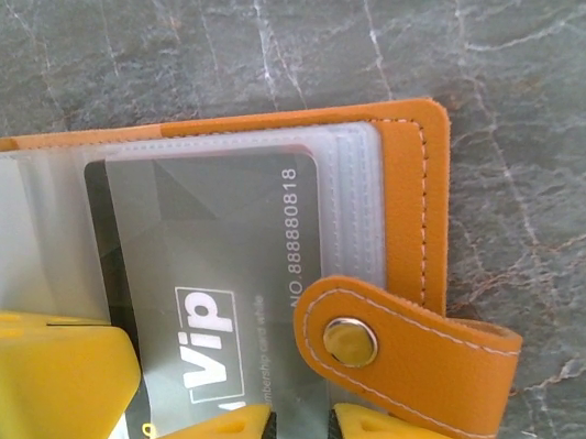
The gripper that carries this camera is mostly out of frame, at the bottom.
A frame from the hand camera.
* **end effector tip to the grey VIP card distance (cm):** 5
